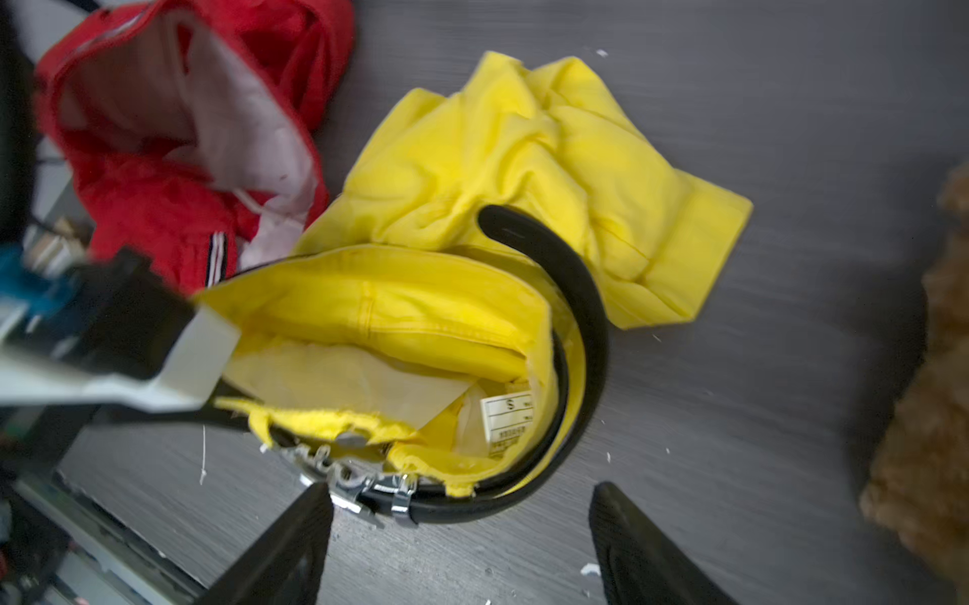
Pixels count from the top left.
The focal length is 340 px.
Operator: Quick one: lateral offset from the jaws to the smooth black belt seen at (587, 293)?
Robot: Right by 0.082m.
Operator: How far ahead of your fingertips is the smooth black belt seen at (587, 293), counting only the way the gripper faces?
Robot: 0.152m.
